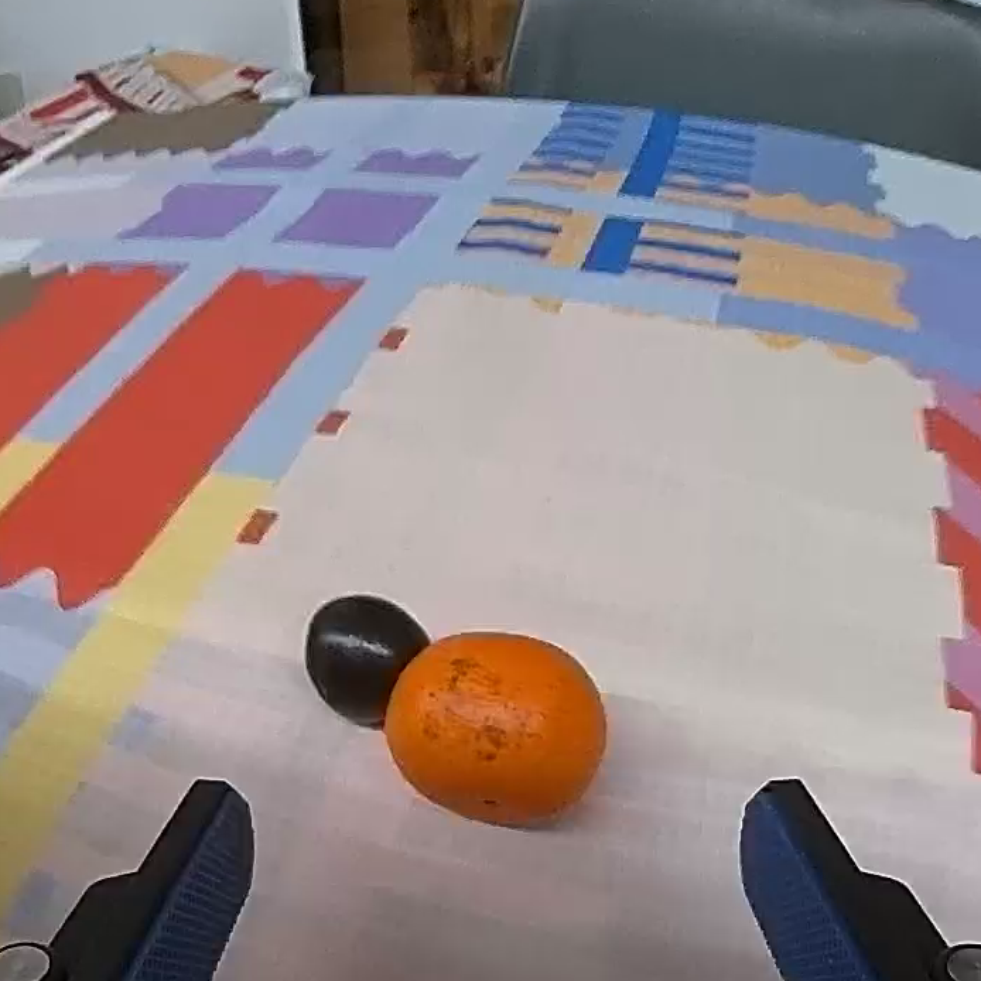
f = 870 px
How far should the jaws open to grab the large orange located at column 495, row 721?
Options: 4.0 cm | 8.6 cm

4.0 cm

